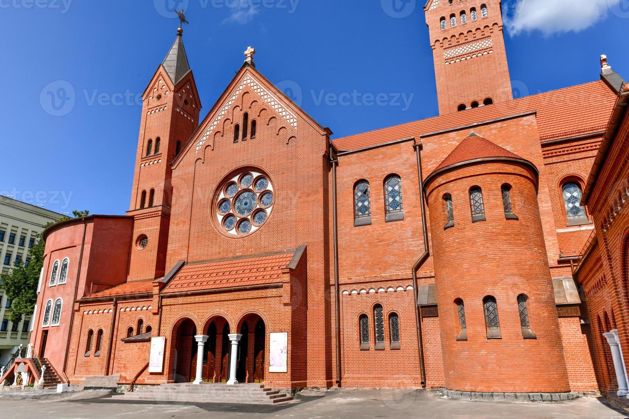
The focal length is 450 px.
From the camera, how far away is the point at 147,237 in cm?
2736

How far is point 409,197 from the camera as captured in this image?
62.7ft

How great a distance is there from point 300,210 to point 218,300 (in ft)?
17.0

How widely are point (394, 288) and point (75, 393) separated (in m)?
14.9

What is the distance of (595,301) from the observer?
13.4 metres

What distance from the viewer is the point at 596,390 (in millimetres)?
14039

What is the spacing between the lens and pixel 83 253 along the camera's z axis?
26.2 metres

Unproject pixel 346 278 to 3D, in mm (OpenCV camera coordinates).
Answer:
(1333, 2891, 19016)

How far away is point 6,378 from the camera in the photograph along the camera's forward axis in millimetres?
25828

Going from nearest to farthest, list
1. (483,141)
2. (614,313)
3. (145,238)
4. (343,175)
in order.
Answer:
(614,313), (483,141), (343,175), (145,238)

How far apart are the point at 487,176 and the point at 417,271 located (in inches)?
178

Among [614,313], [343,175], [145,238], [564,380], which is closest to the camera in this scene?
[614,313]

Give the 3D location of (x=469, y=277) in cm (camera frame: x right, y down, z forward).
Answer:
(511, 225, 1497)

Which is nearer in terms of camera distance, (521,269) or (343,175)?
(521,269)

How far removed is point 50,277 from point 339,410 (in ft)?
73.9

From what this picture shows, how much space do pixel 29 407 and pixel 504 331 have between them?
16296 mm

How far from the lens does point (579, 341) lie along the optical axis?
1453cm

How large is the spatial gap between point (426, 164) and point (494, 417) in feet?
36.7

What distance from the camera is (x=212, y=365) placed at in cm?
1959

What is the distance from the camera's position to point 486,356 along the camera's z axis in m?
14.0

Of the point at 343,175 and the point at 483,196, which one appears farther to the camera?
the point at 343,175

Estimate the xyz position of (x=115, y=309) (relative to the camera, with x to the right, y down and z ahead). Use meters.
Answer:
(-10.45, 5.24, 23.84)

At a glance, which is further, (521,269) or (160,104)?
(160,104)
